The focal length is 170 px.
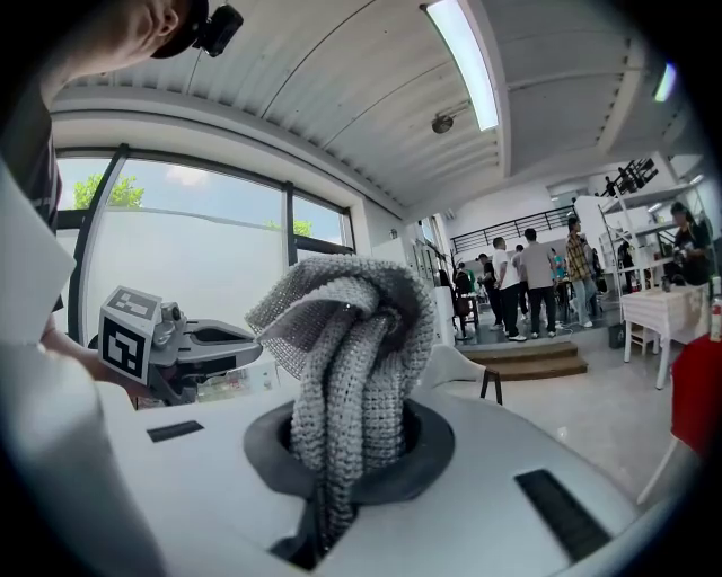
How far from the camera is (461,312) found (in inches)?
104.83

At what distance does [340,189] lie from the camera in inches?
72.71

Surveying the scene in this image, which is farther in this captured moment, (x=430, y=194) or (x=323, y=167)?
(x=430, y=194)

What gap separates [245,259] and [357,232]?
1376 mm

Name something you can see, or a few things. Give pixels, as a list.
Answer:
- bunched grey knitted cloth [344, 351]

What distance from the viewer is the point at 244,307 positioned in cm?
120.5

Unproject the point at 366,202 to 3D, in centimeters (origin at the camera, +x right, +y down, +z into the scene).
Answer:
(11.7, -120.9, 213.4)

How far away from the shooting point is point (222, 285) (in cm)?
109.4

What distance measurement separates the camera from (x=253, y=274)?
1285mm

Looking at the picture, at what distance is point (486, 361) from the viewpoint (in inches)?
75.56

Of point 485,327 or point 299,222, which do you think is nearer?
point 299,222

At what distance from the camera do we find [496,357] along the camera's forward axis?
1859 millimetres

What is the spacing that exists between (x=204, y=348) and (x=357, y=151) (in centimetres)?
221.2

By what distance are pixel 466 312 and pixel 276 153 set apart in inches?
134.70

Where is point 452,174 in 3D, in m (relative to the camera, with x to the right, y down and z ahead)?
(1.412, -1.750, 2.038)

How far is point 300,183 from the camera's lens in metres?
1.632

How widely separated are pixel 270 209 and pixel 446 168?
7.651ft

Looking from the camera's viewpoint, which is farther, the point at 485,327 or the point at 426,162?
the point at 485,327
